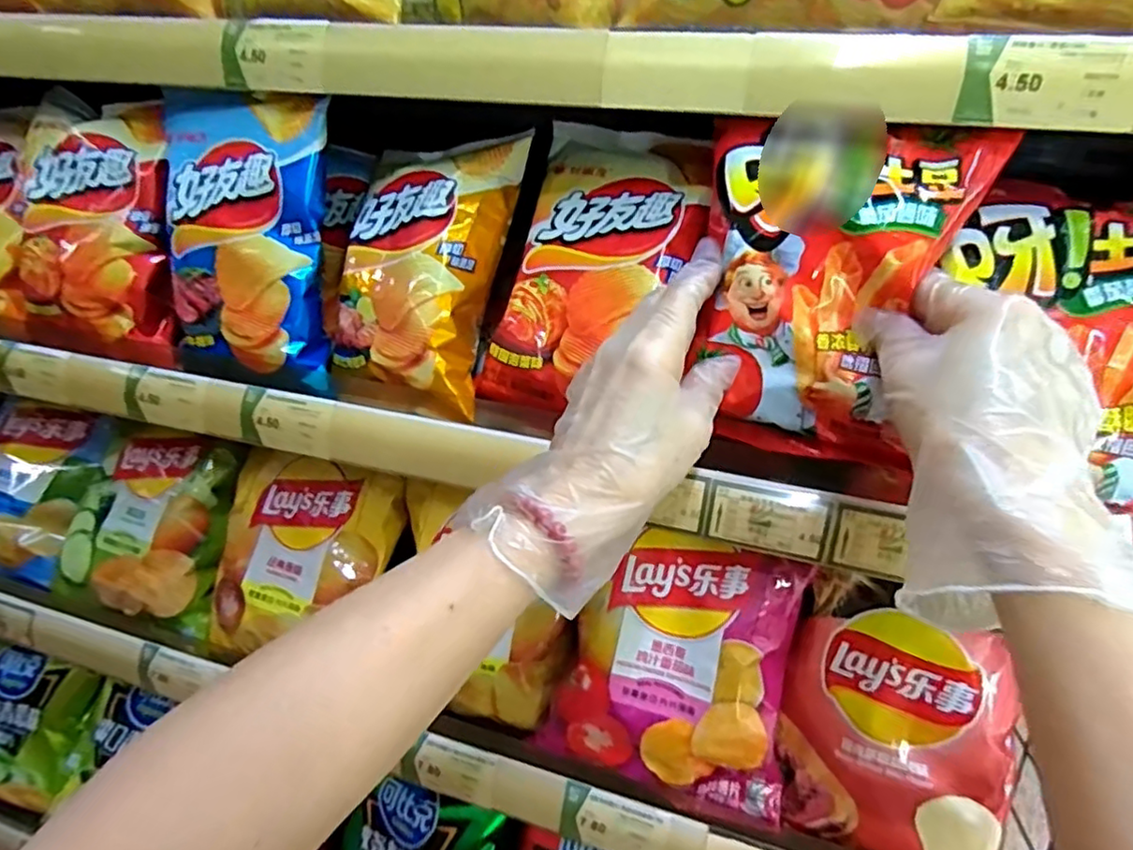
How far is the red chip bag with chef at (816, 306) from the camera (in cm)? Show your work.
Edge pixels: (901, 126), (901, 468)
Real size ≈ 17.2 cm
Size in the image = 468 - 126 = 342 px
Focal length ≈ 640 px
Depth = focal length · real size / size in the image = 640 · 17.2 / 342 = 32.2 cm
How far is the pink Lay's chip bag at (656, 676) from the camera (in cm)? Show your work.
Edge pixels: (746, 549), (679, 802)
Real size ≈ 16.7 cm
Size in the image = √((746 - 679)² + (802 - 549)²) = 262 px
Depth = focal length · real size / size in the image = 640 · 16.7 / 262 = 40.8 cm
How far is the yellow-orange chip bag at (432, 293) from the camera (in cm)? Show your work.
Edge pixels: (449, 148), (394, 408)
Real size ≈ 18.0 cm
Size in the image = √((449 - 394)² + (408 - 148)²) = 266 px
Depth = focal length · real size / size in the image = 640 · 18.0 / 266 = 43.3 cm
